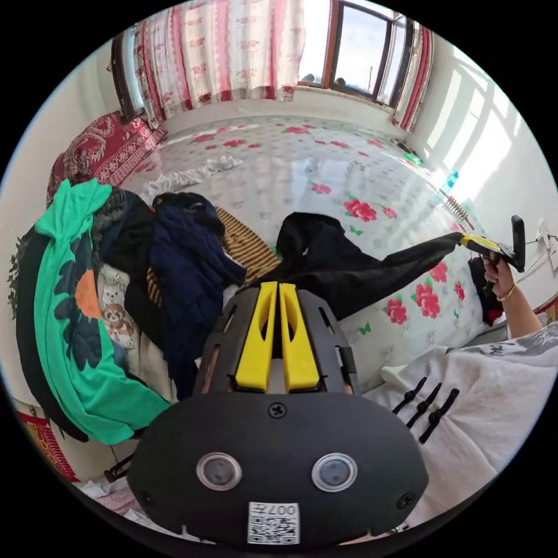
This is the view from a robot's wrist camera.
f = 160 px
Okay, the spot at pixel [380, 251] versus the spot at pixel [189, 289]: which one's closer to the camera?
the spot at pixel [189, 289]
Depth comparison between the spot at pixel [198, 273] and the spot at pixel [222, 200]: which is farther?
the spot at pixel [222, 200]
If I'm looking through this camera, how far away is the spot at pixel [186, 178]? Give it in cm.
64.7 cm
Between the spot at pixel [231, 183] and the spot at pixel [418, 307], which is further from where the shot was taken?
the spot at pixel [231, 183]
I'd like to know the distance between the spot at pixel [418, 307] and the spot at pixel [186, 178]. Give it in cm.
114.8 cm
how far apart the spot at pixel [189, 289] and the spot at pixel [380, 251]
Give it in cm.
61.0 cm
